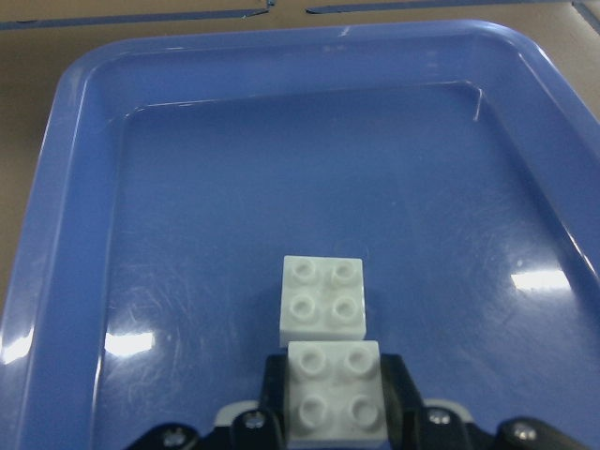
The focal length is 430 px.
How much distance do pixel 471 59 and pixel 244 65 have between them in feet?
0.46

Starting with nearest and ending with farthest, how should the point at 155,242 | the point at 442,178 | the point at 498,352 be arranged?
the point at 498,352 < the point at 155,242 < the point at 442,178

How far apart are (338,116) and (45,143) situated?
0.15 m

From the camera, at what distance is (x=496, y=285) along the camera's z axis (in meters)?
0.20

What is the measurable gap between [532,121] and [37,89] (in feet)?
0.96

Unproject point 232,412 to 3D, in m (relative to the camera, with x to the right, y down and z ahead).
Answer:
(-0.019, 0.051, 0.115)

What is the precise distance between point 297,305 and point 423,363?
5.7 centimetres

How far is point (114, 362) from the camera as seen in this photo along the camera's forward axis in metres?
0.17

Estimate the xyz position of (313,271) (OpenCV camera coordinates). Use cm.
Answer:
(0.3, 1.9, 17.0)

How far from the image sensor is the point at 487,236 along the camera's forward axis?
0.21m

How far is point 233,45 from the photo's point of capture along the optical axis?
9.60 inches

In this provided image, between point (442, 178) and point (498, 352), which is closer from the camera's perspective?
point (498, 352)

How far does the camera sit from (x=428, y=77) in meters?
0.27

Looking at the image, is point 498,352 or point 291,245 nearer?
point 498,352

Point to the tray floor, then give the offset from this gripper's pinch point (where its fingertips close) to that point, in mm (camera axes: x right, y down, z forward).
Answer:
(188, 233), offset (-66, -54, 47)

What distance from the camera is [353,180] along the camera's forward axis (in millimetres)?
228

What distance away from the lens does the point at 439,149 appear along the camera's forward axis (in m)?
0.24

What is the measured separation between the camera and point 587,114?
21.6 centimetres
